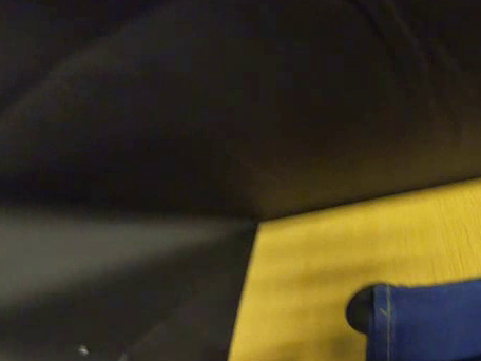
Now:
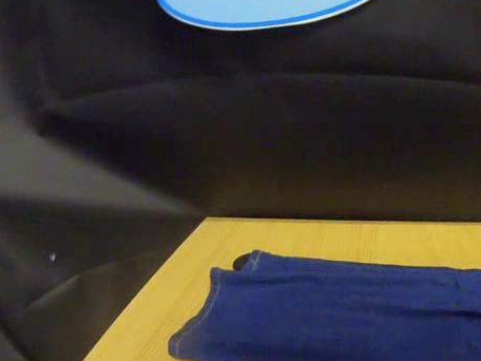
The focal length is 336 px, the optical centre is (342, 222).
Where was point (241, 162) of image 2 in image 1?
[300, 139]
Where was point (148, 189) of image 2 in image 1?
[156, 220]
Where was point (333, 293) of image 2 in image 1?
out of view
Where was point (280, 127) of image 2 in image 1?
[372, 56]
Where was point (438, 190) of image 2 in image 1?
out of view
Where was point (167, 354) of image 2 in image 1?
out of view
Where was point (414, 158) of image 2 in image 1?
out of view
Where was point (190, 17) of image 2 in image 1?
out of view
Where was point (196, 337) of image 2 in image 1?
out of view
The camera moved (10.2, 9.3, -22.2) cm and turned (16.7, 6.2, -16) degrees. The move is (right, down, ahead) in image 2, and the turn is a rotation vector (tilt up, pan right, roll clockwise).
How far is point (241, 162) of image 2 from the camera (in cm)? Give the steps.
In image 1: (300, 139)
Lens distortion: too large to triangulate
Depth ≈ 47.7 cm
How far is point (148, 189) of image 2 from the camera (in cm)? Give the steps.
In image 1: (156, 220)
Lens distortion: too large to triangulate
Depth ≈ 51.7 cm
